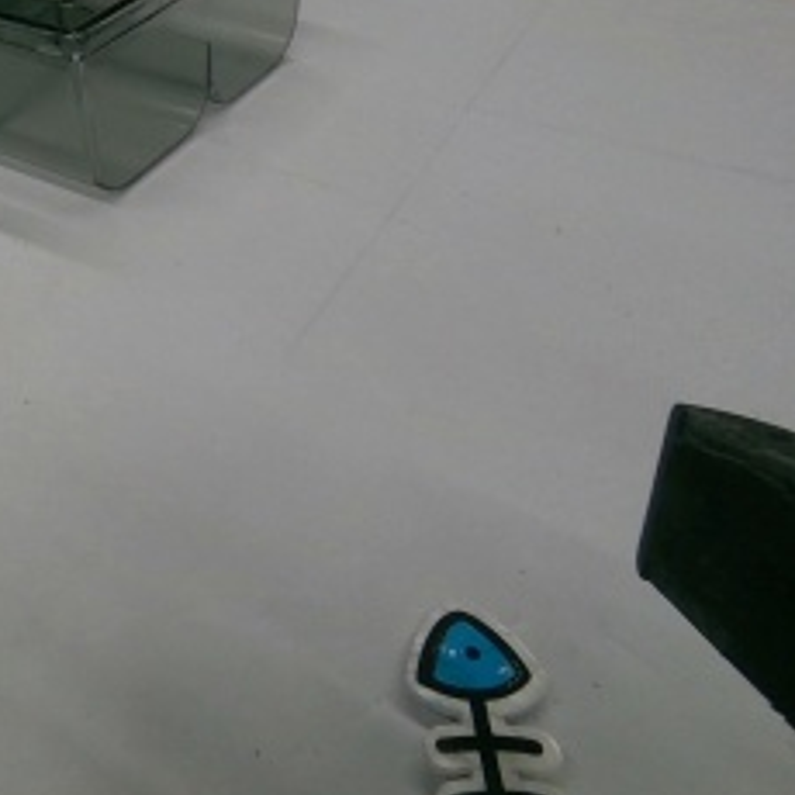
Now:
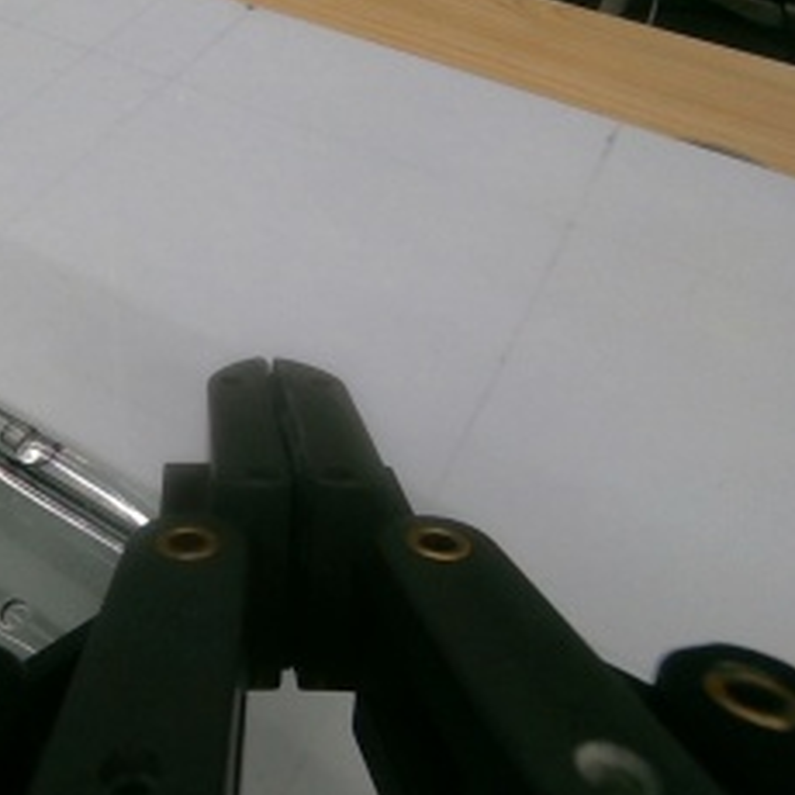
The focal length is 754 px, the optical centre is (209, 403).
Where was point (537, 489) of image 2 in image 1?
[537, 88]
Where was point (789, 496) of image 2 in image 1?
[680, 86]
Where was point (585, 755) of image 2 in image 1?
on the gripper
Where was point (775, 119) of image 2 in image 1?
out of view
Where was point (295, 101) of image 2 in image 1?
out of view
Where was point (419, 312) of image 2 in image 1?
[459, 34]
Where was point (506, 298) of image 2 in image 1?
[510, 27]
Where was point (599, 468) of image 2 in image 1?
[571, 81]
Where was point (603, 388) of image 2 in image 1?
[571, 56]
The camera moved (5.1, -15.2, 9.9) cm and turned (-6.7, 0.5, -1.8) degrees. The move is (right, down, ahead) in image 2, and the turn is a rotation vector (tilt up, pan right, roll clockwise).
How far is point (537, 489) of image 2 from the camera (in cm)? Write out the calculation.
In image 1: (537, 88)
Lens distortion: small
Without the rotation = (537, 88) rotated by (6.7, -0.5, 1.8) degrees = (560, -9)
Disparity in y = -9 - 489 = -498 px
Pixels from centre = -9 - 403 = -412 px
Depth = (focal length · move down - pixels from centre · move ahead) / disparity = (754 · (-15.2) - (-412) · 9.9) / (-498) = (-11460.8 - (-4078.8)) / (-498) = -7382 / (-498) = 14.8 cm
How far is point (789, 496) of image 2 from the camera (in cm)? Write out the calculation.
In image 1: (680, 86)
Lens distortion: small
Without the rotation = (680, 86) rotated by (6.7, -0.5, 1.8) degrees = (709, -5)
Disparity in y = -5 - 496 = -501 px
Pixels from centre = -5 - 403 = -408 px
Depth = (focal length · move down - pixels from centre · move ahead) / disparity = (754 · (-15.2) - (-408) · 9.9) / (-501) = (-11460.8 - (-4039.2)) / (-501) = -7421.6 / (-501) = 14.8 cm
